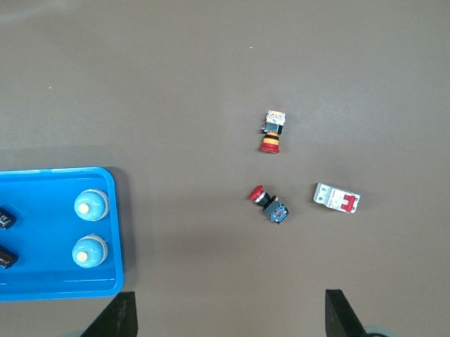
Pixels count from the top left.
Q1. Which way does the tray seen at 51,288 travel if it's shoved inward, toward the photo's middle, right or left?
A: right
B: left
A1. A

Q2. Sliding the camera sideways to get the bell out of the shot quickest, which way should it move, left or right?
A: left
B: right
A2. B

